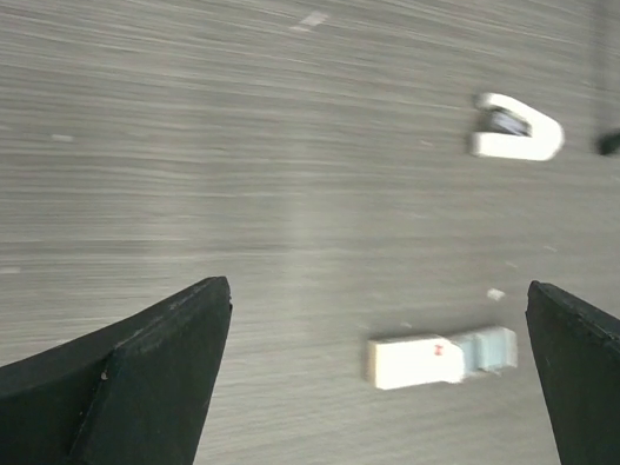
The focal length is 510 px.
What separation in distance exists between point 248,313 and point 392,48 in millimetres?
202

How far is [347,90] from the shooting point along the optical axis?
0.338 metres

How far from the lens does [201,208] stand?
311mm

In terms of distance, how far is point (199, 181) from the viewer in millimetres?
310

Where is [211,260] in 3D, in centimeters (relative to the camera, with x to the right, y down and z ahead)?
(-5.7, 1.7, 31.4)

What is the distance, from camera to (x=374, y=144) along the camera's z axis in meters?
0.346

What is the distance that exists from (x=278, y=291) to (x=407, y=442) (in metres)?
0.152

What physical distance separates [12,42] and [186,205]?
0.116 metres

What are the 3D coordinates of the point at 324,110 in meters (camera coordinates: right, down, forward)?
(0.010, -0.080, 0.333)

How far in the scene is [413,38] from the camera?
0.353m

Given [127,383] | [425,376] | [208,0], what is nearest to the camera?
[127,383]

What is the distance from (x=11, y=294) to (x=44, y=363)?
0.218 metres

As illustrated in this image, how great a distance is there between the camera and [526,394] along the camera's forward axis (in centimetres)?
40.1

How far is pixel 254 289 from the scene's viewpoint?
0.324m

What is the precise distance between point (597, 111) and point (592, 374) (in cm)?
40.0

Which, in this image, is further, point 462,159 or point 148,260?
point 462,159

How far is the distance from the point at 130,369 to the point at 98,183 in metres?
0.219

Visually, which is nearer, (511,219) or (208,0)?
(208,0)

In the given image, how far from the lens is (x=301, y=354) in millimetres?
335

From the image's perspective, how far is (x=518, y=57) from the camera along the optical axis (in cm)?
38.4

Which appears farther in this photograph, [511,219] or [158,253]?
[511,219]

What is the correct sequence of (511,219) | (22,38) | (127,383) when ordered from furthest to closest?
(511,219)
(22,38)
(127,383)

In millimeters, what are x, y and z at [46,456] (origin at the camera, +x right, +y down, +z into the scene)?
(-36, 31, 76)
